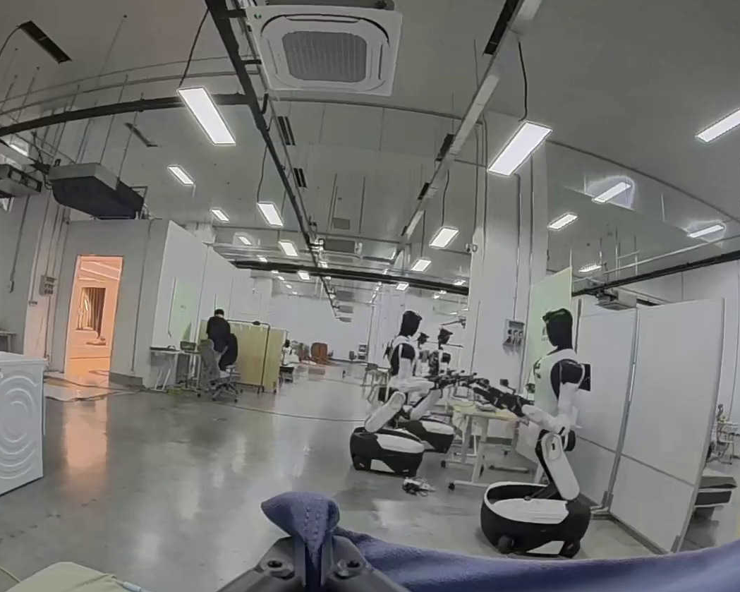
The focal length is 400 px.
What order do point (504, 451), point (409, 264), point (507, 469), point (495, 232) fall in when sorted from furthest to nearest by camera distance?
point (409, 264)
point (495, 232)
point (504, 451)
point (507, 469)

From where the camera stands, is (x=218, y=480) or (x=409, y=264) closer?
(x=218, y=480)

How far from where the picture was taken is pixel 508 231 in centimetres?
624.8

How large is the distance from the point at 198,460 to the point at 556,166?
761.2 centimetres

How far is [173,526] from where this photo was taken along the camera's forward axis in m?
1.844

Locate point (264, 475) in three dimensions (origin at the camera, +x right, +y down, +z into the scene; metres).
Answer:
(-0.893, 1.534, 3.103)

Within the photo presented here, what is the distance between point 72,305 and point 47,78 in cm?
435.5

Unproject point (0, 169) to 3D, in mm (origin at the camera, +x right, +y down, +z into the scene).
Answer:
(-5892, -2477, 4548)

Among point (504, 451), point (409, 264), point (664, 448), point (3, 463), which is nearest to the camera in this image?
point (3, 463)

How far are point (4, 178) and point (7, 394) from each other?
5.634 meters

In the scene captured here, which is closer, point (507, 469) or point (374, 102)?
point (507, 469)

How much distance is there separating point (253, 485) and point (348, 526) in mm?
954

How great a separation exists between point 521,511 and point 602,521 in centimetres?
133.1

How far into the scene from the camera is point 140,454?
298.9 centimetres

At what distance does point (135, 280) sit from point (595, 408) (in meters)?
7.270

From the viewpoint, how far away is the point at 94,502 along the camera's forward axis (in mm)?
1843

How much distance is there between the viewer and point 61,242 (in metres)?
6.293

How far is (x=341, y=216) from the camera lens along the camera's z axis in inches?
352.51

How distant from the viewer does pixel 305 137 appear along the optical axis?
7.622m

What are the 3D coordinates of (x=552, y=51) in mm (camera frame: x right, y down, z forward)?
(2498, -3340, 4511)

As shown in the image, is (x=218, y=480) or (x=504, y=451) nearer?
(x=218, y=480)

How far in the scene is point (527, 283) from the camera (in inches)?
239.34

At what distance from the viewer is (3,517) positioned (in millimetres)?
1266
